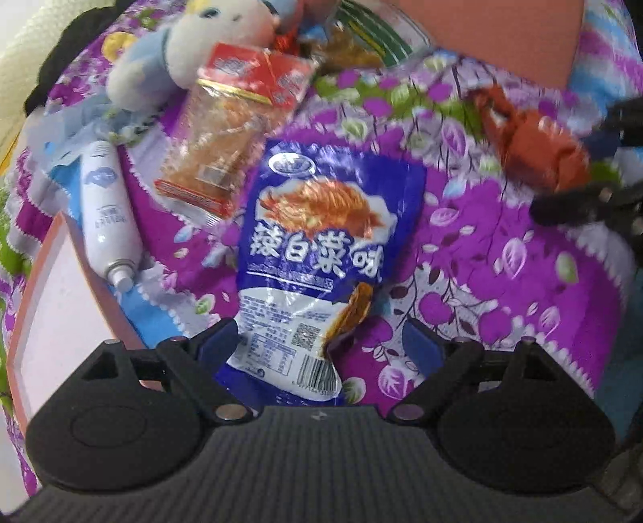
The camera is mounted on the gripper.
Q: blue packet visible? Reply YES or NO.
A: YES
Q: Which is more close to camera, pixel (557,248) or pixel (497,167)?
A: Pixel (557,248)
